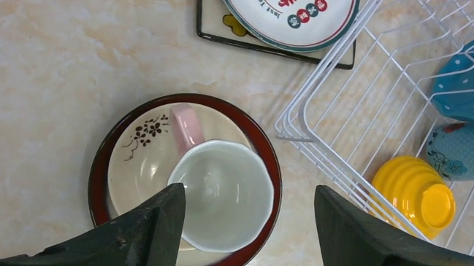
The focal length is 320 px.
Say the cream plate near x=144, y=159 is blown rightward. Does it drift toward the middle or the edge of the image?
The middle.

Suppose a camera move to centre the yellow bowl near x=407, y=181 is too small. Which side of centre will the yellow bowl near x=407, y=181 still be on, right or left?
Right.

